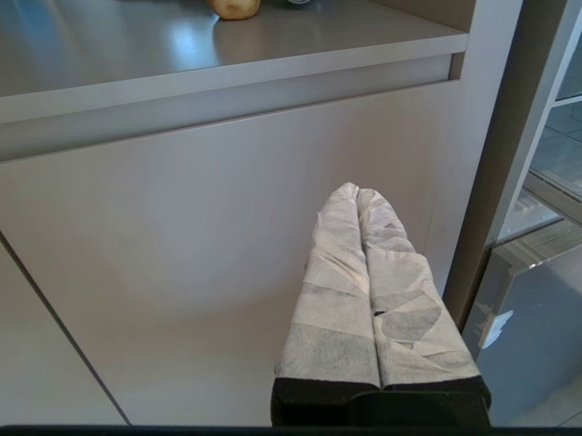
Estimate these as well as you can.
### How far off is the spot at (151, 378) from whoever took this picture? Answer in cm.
48.0 centimetres.

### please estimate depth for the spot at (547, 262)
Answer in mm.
555 millimetres.

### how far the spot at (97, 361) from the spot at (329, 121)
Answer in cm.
34.9 centimetres.

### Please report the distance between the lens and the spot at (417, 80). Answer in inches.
14.6 inches.

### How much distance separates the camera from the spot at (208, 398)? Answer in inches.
21.5 inches.

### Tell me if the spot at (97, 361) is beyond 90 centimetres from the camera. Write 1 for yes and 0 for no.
0

